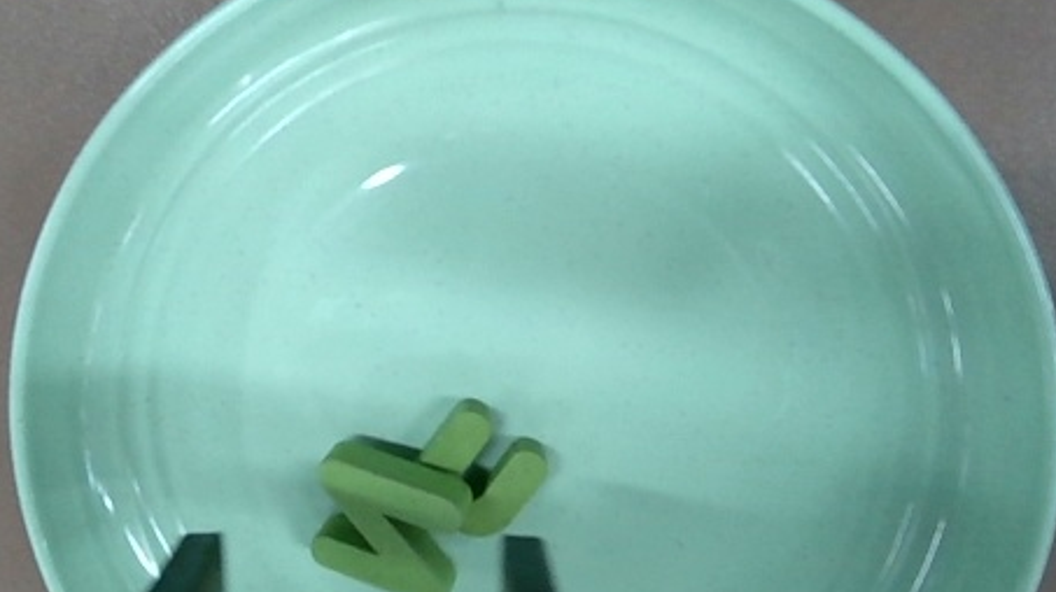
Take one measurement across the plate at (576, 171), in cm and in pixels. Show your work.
Actual size: about 19.5 cm
Edge pixels: (12, 420), (1047, 297)
Size in pixels = sqrt((1047 - 12)^2 + (420 - 297)^2) = 1042 px
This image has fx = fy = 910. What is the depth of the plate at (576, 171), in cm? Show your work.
Depth = focal length * actual size / size in pixels = 910 * 19.5 / 1042 = 17.0 cm
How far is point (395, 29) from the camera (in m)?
0.17
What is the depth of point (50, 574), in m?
0.19
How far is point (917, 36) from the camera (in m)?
0.18
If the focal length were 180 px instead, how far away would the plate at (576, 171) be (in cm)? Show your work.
Depth = focal length * actual size / size in pixels = 180 * 19.5 / 1042 = 3.4 cm
